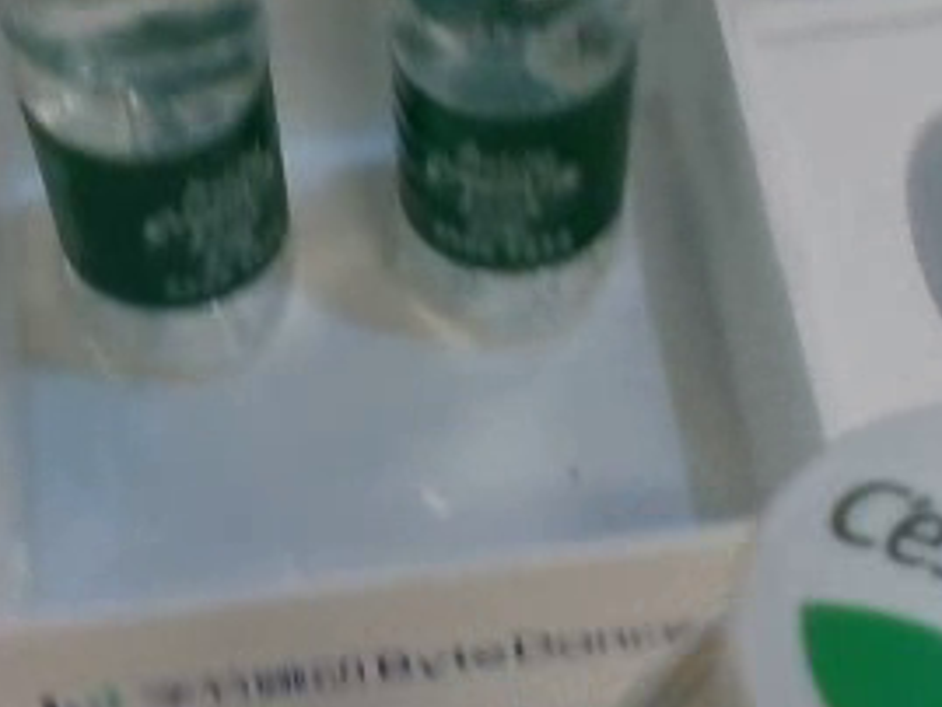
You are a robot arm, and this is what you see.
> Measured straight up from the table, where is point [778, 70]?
Relative to the table, the height of point [778, 70] is 7.6 cm.
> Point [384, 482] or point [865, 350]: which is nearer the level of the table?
Of point [384, 482] and point [865, 350], point [384, 482] is lower.
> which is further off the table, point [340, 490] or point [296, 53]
The one that's higher is point [296, 53].
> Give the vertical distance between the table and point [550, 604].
Measured up from the table, point [550, 604] is at 6.0 cm.
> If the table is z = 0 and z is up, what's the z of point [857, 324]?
Measured up from the table, point [857, 324] is at 7.3 cm.
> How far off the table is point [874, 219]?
Measured up from the table, point [874, 219] is at 7.4 cm.
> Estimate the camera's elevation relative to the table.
The camera is 47.0 cm above the table.
